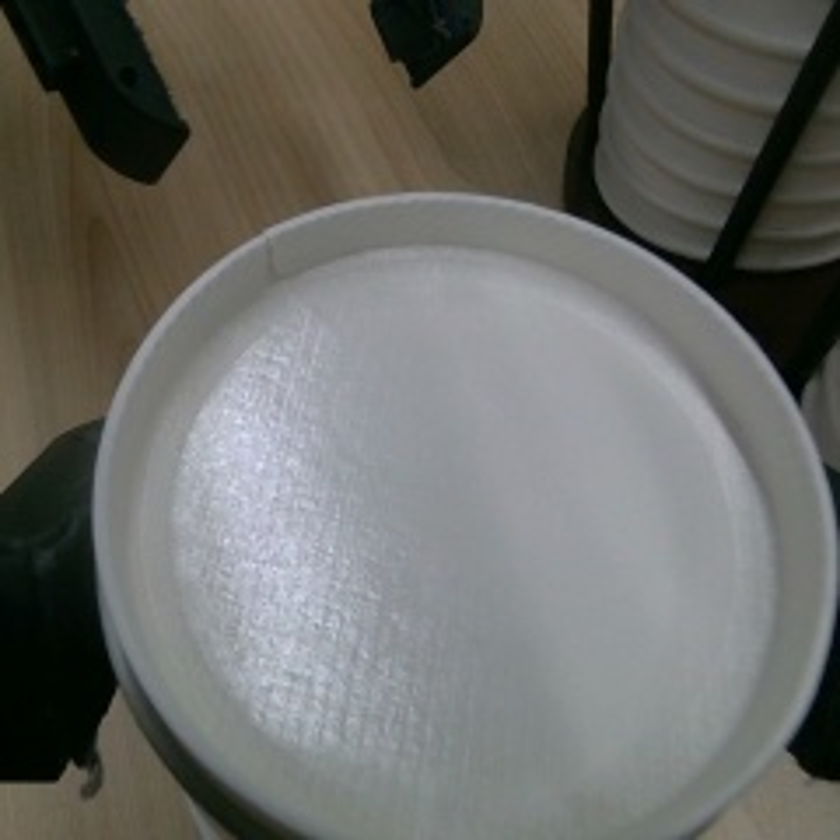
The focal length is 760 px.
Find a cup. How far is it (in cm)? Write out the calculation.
Location: (467, 526)
Edges: (96, 516), (831, 516)
Apparent size = 831 − 96 = 735 px
Physical size ≈ 7.2 cm
Depth = focal length × physical size ÷ apparent size = 760 × 7.2 ÷ 735 = 7.4 cm
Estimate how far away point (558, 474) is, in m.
0.083
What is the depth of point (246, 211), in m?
0.274
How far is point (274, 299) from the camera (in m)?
0.091
